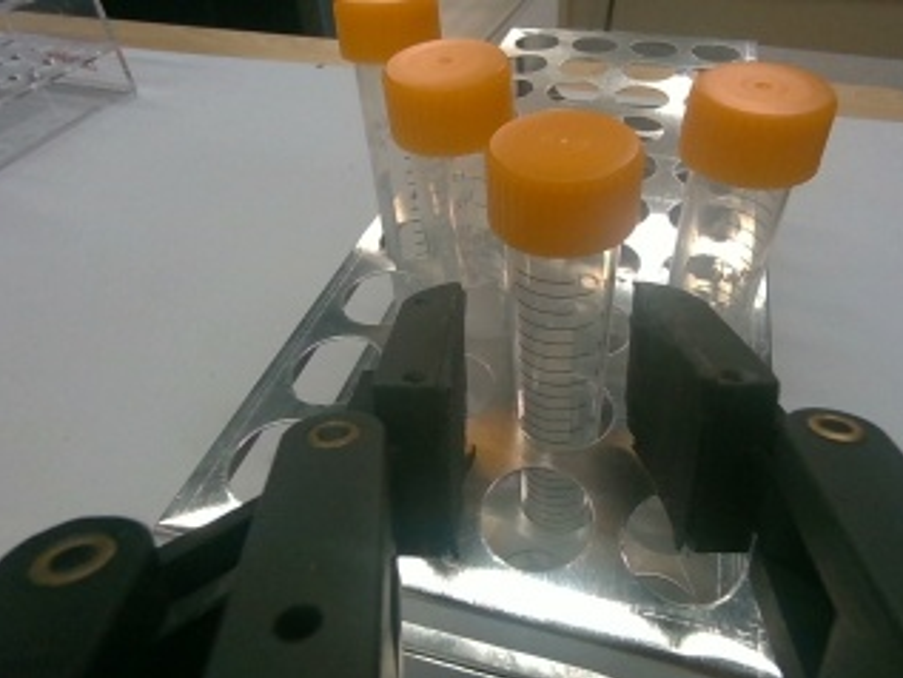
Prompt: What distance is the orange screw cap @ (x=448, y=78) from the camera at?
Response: Depth: 95 millimeters.

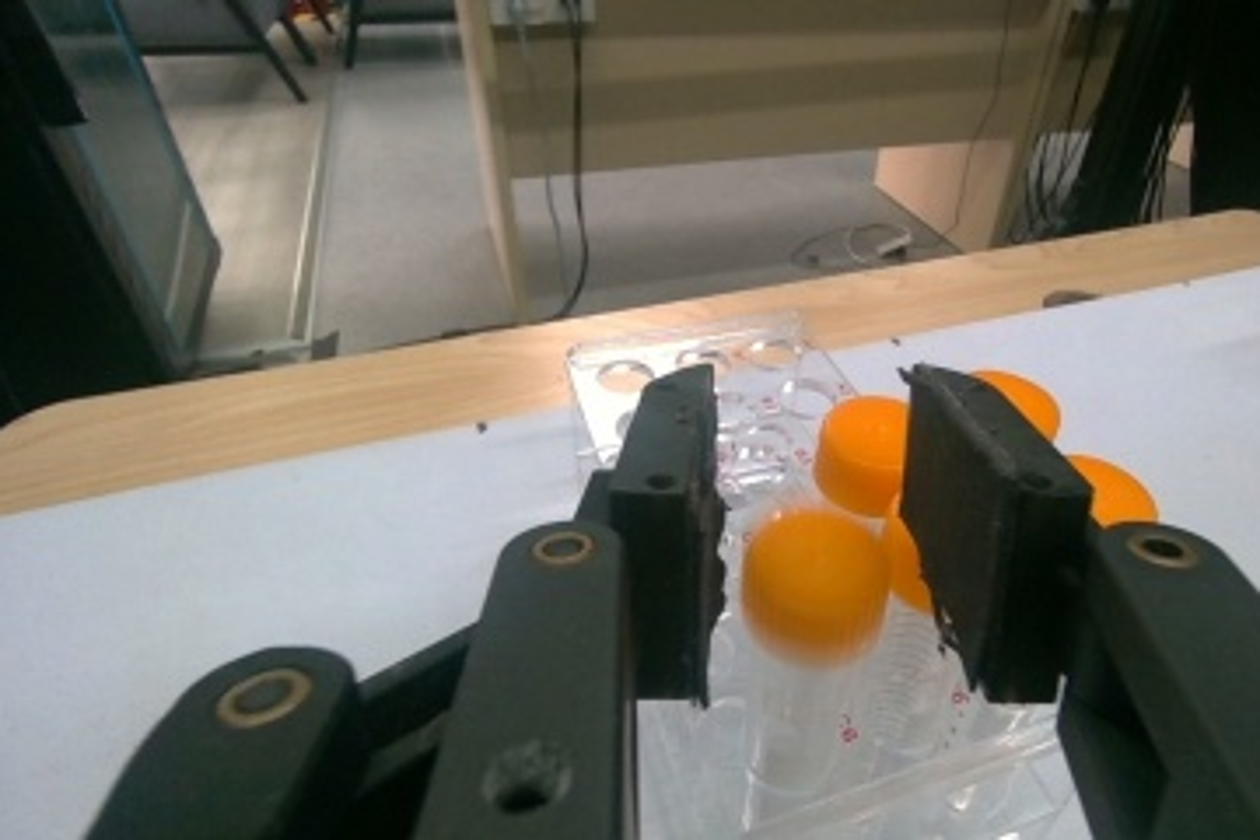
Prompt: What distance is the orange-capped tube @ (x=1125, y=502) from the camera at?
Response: Depth: 106 millimeters.

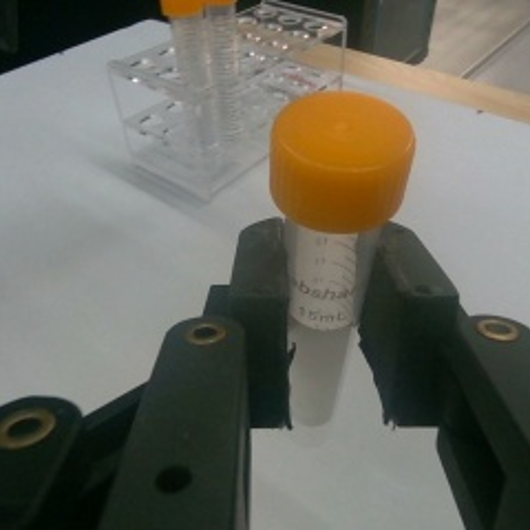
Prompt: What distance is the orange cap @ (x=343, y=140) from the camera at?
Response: Depth: 59 millimeters.

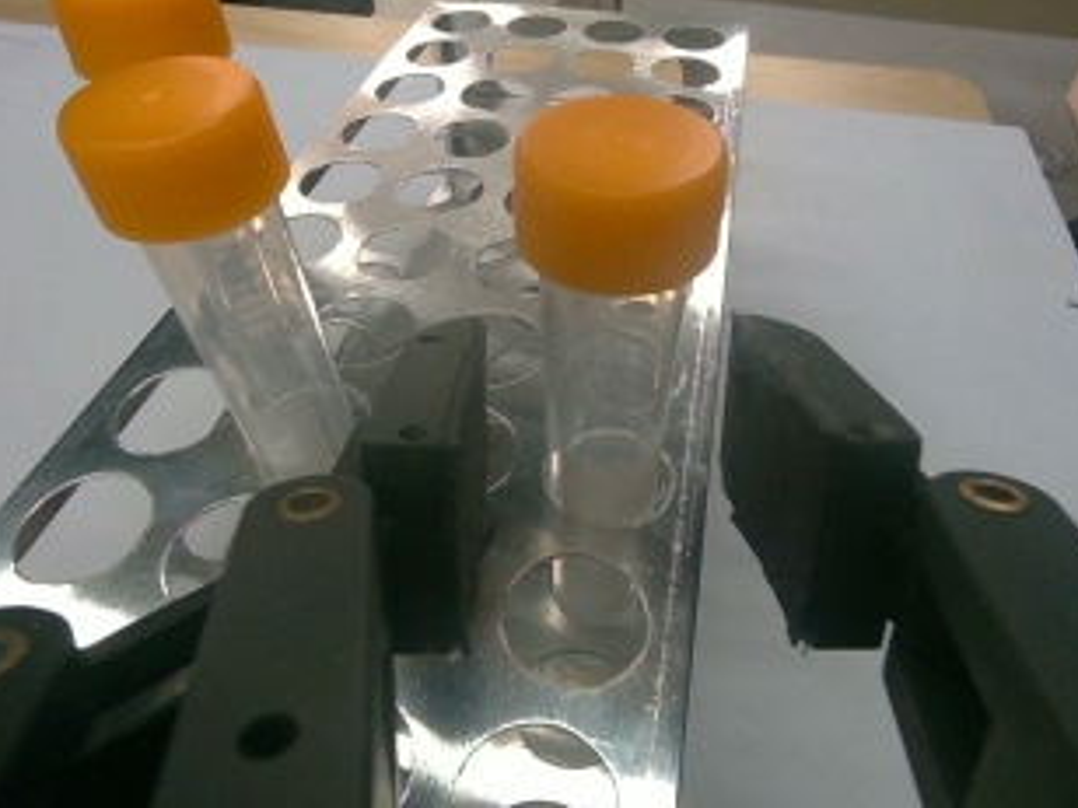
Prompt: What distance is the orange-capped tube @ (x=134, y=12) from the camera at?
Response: Depth: 98 millimeters.

